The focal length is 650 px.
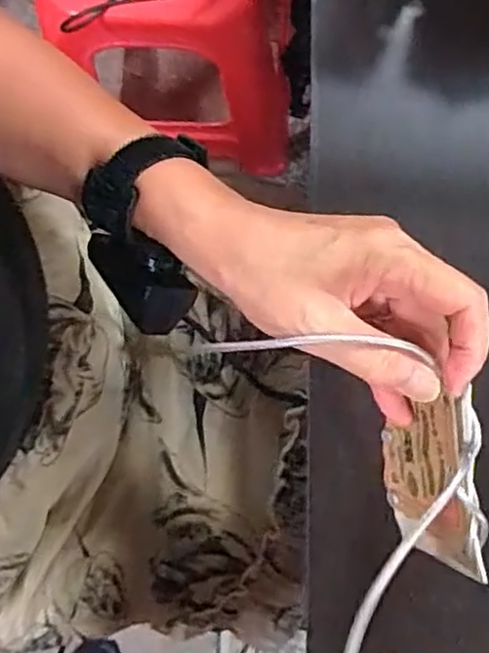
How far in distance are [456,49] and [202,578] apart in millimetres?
401

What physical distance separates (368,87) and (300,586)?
351 mm

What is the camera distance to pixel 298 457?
0.519 meters

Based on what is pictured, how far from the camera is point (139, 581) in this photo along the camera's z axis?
1.698 ft

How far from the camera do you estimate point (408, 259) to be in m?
0.275

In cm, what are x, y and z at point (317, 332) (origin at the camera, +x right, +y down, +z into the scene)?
(3.1, 0.1, 28.3)

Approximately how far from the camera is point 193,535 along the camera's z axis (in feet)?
1.680

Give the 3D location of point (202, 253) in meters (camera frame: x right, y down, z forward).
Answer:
(-0.018, -0.034, 0.297)

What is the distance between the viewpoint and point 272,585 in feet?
1.690

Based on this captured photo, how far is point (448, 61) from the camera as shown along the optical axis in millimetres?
386

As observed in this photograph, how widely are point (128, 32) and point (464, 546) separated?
0.641m

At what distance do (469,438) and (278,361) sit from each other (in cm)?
23.8

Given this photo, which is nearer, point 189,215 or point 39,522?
point 189,215

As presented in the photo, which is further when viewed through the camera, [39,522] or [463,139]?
[39,522]

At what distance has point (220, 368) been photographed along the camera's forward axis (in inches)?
20.50

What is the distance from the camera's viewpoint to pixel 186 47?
2.391ft

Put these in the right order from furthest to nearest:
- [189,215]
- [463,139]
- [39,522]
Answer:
1. [39,522]
2. [463,139]
3. [189,215]

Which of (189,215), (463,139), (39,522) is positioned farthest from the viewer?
(39,522)

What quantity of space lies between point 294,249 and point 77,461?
0.900ft

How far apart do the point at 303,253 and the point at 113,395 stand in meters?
0.258

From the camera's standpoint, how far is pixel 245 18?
71.1cm

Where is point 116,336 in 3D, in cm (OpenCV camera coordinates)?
(-9.0, 0.2, 49.4)
